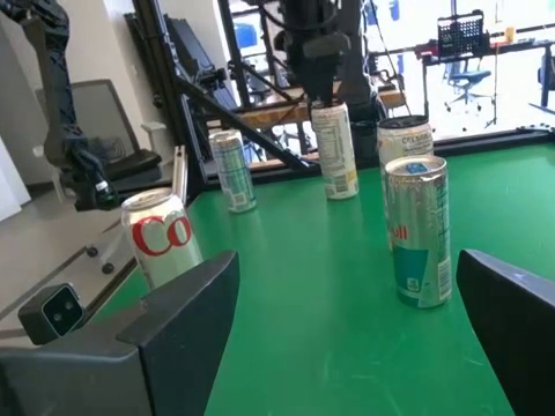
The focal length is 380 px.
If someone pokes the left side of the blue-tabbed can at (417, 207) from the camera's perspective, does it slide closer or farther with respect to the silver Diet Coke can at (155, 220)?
farther
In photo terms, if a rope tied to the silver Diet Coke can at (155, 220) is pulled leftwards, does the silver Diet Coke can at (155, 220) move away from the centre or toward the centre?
away from the centre
